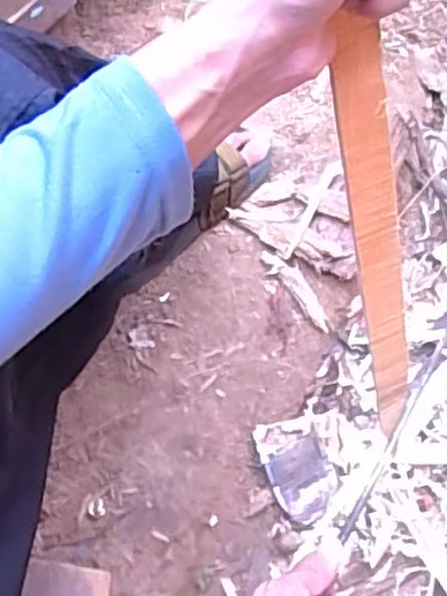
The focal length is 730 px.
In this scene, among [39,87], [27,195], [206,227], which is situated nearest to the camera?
[27,195]

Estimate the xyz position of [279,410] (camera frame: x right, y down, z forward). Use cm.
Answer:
(6.0, 11.7, 78.7)

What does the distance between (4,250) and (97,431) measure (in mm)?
452

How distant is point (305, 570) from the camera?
1.518ft

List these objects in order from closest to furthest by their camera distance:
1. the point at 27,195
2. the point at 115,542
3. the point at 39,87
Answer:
the point at 27,195 → the point at 39,87 → the point at 115,542

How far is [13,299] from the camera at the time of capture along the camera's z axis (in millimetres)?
315

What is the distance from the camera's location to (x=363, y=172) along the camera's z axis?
1.378 feet

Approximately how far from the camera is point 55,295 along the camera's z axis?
32.9 cm

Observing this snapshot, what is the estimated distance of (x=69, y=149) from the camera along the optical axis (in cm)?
31.1

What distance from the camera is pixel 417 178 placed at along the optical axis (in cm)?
95.7

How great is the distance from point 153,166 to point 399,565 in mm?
580

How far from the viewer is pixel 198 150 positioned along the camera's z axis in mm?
337

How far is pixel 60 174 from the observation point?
0.311 m

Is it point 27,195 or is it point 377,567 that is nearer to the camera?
point 27,195

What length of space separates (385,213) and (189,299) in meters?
0.388

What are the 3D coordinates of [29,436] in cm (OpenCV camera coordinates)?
(-12.7, 8.8, 49.8)

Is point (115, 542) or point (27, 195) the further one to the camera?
point (115, 542)

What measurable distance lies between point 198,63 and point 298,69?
0.162 ft

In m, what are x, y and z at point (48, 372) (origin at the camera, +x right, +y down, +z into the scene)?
(-0.111, 0.046, 0.480)

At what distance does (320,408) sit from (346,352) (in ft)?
0.238

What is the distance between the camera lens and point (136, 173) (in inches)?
12.56

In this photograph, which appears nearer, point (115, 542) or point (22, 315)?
point (22, 315)

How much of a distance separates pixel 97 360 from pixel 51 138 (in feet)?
1.593
